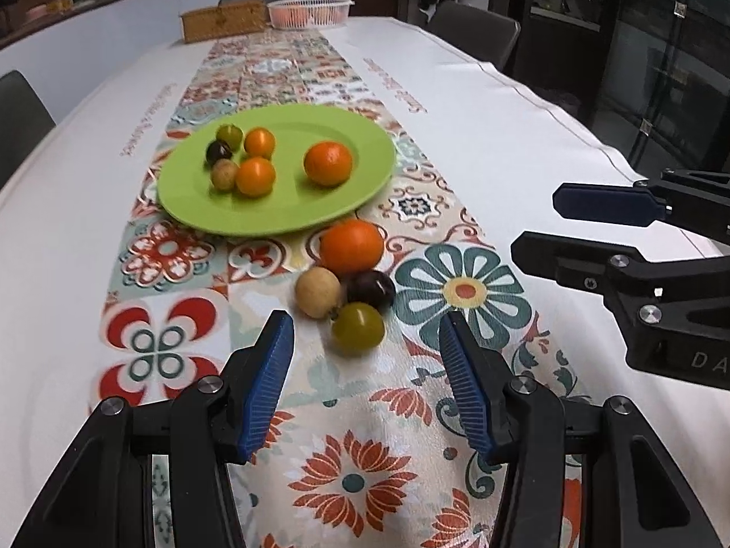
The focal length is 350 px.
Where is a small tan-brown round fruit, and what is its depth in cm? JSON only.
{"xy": [318, 290], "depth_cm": 19.2}
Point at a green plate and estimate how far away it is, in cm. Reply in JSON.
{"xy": [296, 203], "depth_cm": 27.5}
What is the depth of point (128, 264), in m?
0.225
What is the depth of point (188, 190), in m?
0.273
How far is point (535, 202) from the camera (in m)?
0.299
